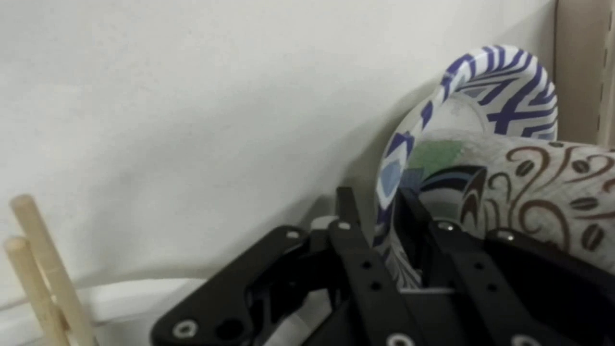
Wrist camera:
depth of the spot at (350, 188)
The spot at (350, 188) sits about 161 millimetres away.
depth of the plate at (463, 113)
The plate at (463, 113) sits about 220 millimetres away.
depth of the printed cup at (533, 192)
The printed cup at (533, 192) sits about 128 millimetres away.
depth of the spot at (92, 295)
The spot at (92, 295) sits about 123 millimetres away.
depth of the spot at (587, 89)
The spot at (587, 89) sits about 232 millimetres away.
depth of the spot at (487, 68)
The spot at (487, 68) sits about 165 millimetres away.
